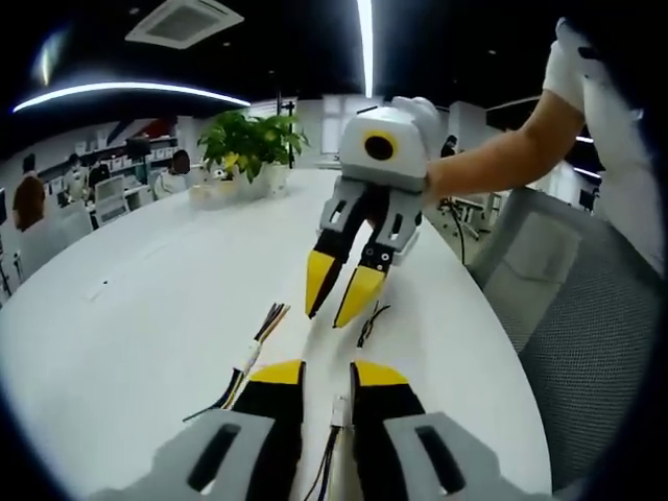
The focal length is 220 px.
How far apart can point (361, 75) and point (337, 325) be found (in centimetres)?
502.1

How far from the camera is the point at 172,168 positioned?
1524mm

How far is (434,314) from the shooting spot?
0.221m

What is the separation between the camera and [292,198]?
0.697 m

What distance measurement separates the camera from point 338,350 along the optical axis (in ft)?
0.588

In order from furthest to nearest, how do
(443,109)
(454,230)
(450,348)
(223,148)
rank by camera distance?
1. (443,109)
2. (454,230)
3. (223,148)
4. (450,348)

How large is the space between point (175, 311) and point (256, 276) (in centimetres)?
11.6

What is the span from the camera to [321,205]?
0.621 meters

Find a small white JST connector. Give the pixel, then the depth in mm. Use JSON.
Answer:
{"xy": [339, 409], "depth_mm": 126}

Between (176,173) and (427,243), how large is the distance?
7.094ft

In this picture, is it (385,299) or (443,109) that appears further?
(443,109)

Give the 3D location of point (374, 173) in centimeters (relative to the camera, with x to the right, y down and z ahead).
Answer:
(3.7, -7.4, 17.7)

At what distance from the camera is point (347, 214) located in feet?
0.590

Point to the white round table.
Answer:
[136,344]

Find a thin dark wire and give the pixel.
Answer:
(371, 321)

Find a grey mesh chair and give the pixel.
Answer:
(585, 313)

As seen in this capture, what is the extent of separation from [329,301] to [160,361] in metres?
0.189

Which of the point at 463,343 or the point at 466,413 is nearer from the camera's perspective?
the point at 466,413

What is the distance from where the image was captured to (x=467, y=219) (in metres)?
2.863

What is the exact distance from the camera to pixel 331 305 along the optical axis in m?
0.233

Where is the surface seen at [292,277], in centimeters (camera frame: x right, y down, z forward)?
(-5.0, 2.2, 28.1)
